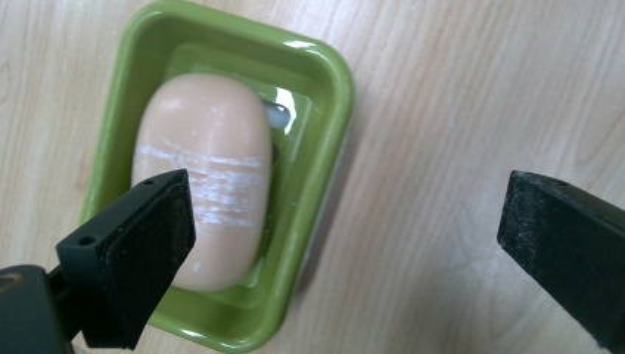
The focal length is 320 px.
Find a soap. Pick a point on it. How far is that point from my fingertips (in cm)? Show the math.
Where the fingertips would meet: at (341, 182), depth ≈ 11.2 cm
Soap: at (201, 177), depth ≈ 11.8 cm
Forward = object depth − fingertip depth = 11.8 − 11.2 = 0.6 cm
Right of the fingertips ≈ -5.1 cm
Down from the fingertips ≈ -0.2 cm
Distance = √(forward² + right² + down²) = √(0.6² + (-5.1)² + (-0.2)²) = 5.1 cm
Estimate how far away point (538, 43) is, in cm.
13.4
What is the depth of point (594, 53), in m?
0.13
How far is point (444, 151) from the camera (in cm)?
14.3
